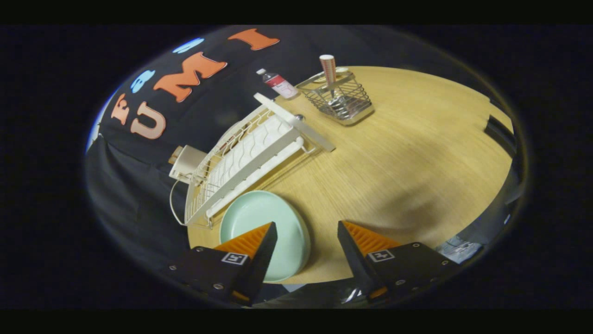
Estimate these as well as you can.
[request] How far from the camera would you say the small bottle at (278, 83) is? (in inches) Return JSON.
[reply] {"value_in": 16.1}
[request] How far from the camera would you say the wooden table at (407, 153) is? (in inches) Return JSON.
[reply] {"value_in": 6.3}
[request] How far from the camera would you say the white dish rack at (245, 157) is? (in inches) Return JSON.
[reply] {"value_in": 14.8}
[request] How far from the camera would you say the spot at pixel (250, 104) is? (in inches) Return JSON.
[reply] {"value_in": 25.6}
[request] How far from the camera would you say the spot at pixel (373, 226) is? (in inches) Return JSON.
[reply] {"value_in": 5.6}
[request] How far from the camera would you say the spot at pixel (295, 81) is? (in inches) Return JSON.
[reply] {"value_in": 23.8}
